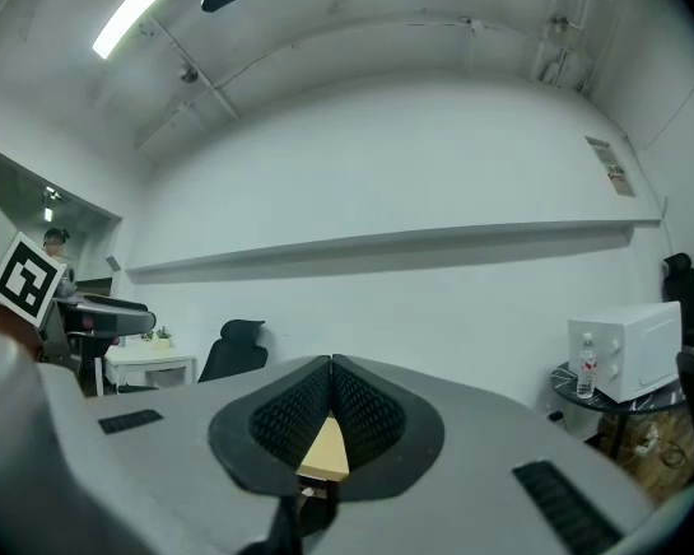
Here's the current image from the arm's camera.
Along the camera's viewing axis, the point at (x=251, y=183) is one hundred twenty centimetres out.
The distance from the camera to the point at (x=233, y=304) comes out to one hundred twenty centimetres.
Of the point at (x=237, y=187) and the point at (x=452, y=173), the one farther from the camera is the point at (x=237, y=187).
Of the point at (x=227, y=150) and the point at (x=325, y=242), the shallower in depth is the point at (x=325, y=242).
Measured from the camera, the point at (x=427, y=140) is ninety-eight centimetres away.
